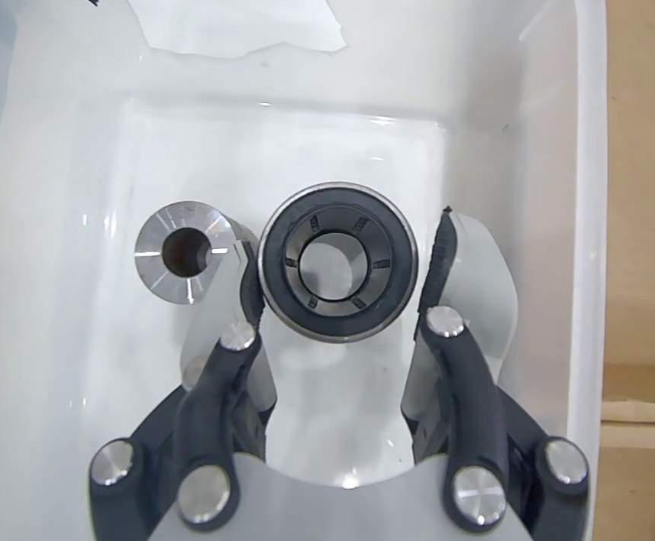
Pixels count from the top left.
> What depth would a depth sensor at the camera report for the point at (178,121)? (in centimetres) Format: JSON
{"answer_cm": 19}
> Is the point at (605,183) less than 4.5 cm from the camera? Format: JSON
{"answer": false}
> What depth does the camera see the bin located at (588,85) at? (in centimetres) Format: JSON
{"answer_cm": 9}
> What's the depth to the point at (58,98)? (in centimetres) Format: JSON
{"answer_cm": 16}
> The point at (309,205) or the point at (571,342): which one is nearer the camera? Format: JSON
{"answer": "point at (571,342)"}
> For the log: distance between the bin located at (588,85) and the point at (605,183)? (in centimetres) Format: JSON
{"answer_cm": 3}
